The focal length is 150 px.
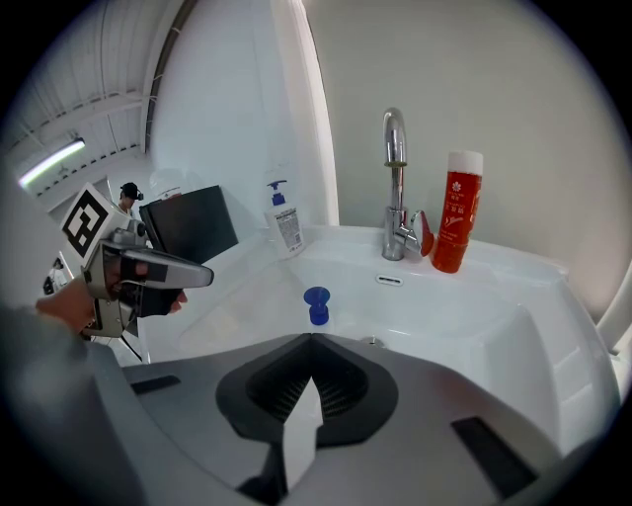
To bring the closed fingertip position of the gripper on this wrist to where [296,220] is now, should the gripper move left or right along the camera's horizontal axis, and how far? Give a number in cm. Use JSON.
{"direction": "left", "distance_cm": 4.3}

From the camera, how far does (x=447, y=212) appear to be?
20.5 centimetres

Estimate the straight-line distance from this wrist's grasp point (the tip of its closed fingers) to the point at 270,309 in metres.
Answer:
0.315

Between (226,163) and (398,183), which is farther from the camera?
(226,163)

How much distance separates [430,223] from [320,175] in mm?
396

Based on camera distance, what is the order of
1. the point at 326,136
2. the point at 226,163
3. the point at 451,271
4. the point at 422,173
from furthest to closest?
the point at 226,163, the point at 326,136, the point at 422,173, the point at 451,271

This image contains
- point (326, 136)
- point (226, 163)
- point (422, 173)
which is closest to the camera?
point (422, 173)

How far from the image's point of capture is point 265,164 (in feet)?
1.527

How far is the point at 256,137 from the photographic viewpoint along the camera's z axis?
0.431 m

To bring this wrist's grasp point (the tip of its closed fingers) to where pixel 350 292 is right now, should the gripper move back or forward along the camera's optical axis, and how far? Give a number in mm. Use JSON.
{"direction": "forward", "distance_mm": 250}

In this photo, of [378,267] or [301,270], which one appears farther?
[301,270]

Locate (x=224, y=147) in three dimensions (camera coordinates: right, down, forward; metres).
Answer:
(-0.420, -0.501, 0.538)

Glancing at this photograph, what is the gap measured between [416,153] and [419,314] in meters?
0.432

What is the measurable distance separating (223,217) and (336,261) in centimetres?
67.7

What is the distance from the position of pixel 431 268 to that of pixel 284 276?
0.366 m

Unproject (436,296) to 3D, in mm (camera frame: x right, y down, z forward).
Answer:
(244, 82, 247)

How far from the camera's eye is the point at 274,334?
1.134ft

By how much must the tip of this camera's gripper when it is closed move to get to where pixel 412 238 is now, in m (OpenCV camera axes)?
(0.184, -0.085, 0.138)

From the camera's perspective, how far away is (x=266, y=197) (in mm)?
532

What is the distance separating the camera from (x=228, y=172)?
592mm

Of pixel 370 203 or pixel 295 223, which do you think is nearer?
pixel 295 223

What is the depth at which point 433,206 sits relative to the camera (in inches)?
14.75

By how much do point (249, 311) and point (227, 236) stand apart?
1.856ft

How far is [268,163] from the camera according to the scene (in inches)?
17.96

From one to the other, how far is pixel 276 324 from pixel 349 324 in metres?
0.187

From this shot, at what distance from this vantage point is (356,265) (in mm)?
326

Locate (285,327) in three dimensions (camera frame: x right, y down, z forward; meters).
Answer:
(-0.076, 0.184, 0.359)
